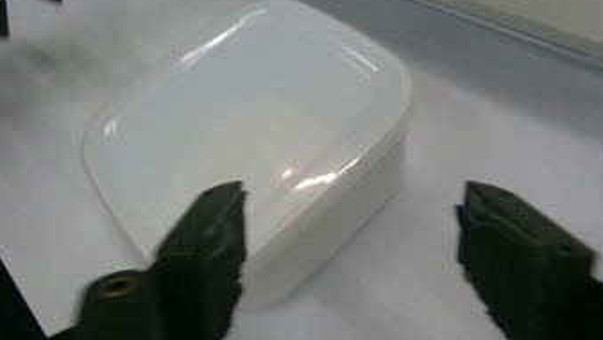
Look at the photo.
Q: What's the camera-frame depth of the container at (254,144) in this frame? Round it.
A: 15 cm
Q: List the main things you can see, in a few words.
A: White lidded container, pale surface, dark gripper fingers
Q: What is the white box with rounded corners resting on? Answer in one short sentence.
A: It is resting on a pale, flat surface.
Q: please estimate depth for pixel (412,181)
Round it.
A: 20 cm
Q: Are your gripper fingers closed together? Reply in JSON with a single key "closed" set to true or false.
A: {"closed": false}
